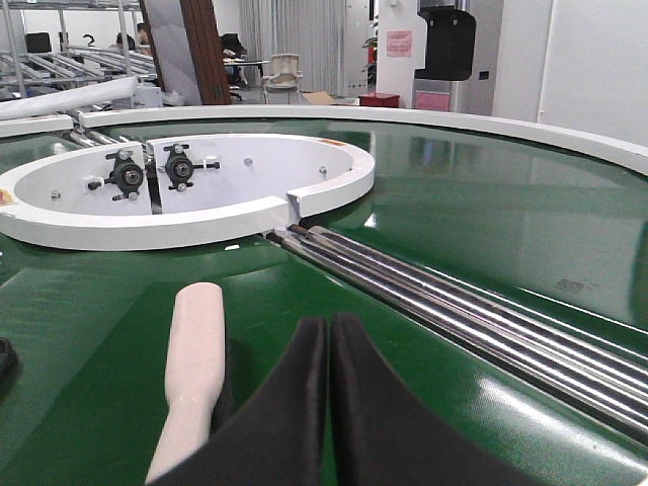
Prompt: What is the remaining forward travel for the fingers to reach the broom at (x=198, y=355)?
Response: 17 cm

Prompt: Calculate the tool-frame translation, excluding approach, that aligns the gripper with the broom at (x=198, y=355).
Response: Left by 8 cm; down by 12 cm

